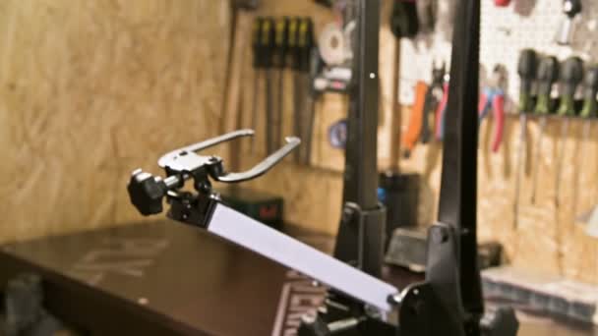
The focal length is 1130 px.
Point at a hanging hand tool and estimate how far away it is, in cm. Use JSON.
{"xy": [525, 108], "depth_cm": 184.0}
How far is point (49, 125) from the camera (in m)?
2.111
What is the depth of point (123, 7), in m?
2.198
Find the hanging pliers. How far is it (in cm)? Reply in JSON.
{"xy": [495, 103], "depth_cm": 188.8}
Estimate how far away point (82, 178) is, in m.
2.183
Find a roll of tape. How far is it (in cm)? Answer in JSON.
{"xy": [332, 44], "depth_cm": 219.5}
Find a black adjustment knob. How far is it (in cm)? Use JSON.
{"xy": [147, 193], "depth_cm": 126.5}
